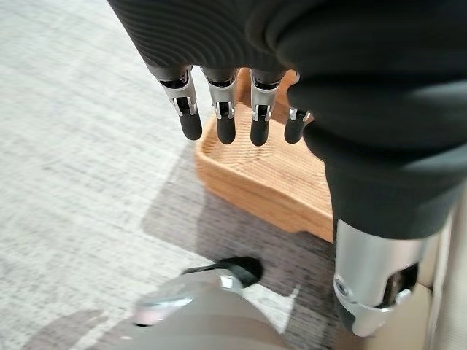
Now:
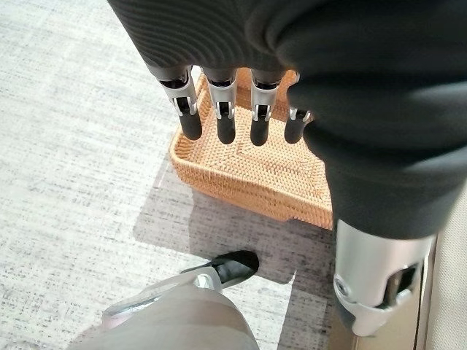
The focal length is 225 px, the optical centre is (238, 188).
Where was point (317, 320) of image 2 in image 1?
[316, 338]
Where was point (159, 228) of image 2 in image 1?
[167, 223]
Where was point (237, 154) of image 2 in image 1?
[255, 160]
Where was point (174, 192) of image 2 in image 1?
[186, 189]
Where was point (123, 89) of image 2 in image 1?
[149, 82]
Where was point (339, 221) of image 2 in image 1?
on the gripper
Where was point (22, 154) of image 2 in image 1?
[41, 132]
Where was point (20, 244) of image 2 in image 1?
[27, 221]
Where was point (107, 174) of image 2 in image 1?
[123, 163]
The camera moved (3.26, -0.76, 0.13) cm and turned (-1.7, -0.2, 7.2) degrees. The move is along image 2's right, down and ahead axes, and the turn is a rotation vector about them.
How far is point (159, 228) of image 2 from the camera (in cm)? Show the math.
In image 1: (167, 223)
Lens distortion: small
Corrected for the turn = (167, 223) rotated by (1.7, 0.2, -7.2) degrees = (173, 225)
Parallax in x = 173 - 159 = 14 px
Pixels from centre = 173 - 238 = -65 px
Depth = (focal length · move right - pixels from centre · move ahead) / parallax = (225 · 3.26 - (-65) · 0.13) / 14 = (733.5 - (-8.45)) / 14 = 741.95 / 14 = 53.0 cm
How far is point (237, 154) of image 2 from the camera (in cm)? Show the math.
In image 1: (255, 160)
Lens distortion: small
Corrected for the turn = (255, 160) rotated by (1.7, 0.2, -7.2) degrees = (252, 151)
Parallax in x = 252 - 237 = 15 px
Pixels from centre = 252 - 238 = 14 px
Depth = (focal length · move right - pixels from centre · move ahead) / parallax = (225 · 3.26 - 14 · 0.13) / 15 = (733.5 - 1.82) / 15 = 731.68 / 15 = 48.8 cm
